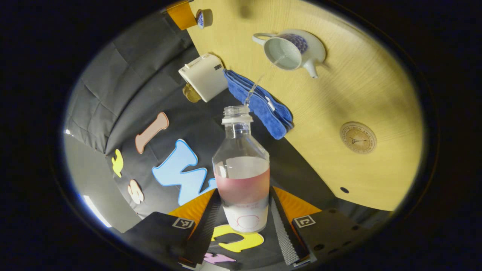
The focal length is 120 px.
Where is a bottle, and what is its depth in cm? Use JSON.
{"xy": [241, 156], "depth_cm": 10.0}
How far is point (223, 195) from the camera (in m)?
0.11
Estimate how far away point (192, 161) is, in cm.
51.1
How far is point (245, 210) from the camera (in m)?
0.10
